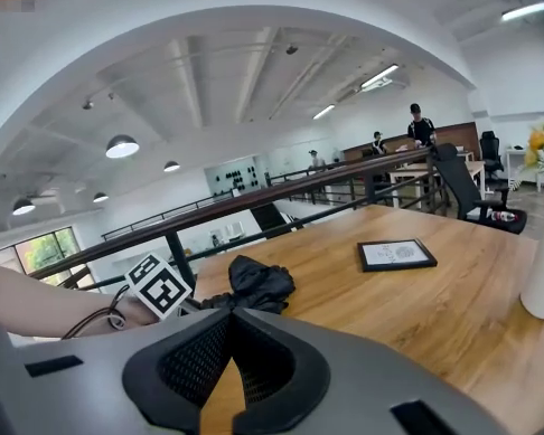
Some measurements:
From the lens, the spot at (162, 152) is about 17.8 feet away.
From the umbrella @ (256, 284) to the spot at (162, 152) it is 23.0 feet.
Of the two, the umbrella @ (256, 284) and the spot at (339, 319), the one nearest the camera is the spot at (339, 319).
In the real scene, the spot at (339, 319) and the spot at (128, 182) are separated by 25.0 feet, point to point.
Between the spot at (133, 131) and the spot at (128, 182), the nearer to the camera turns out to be the spot at (133, 131).
